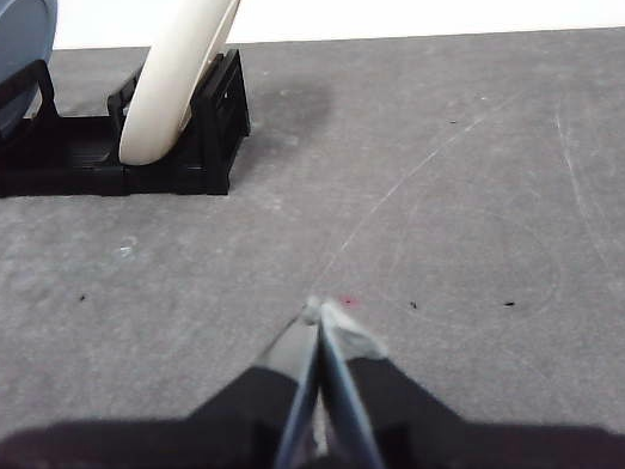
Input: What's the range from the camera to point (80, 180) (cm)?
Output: 41.8 cm
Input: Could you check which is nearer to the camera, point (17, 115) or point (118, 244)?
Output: point (118, 244)
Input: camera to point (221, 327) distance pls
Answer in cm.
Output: 29.9 cm
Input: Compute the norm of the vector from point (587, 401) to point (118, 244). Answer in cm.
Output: 29.1 cm
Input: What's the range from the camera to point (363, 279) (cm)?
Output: 32.2 cm
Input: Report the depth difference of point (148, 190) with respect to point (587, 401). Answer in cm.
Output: 17.4 cm
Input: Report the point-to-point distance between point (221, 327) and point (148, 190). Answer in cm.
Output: 16.7 cm
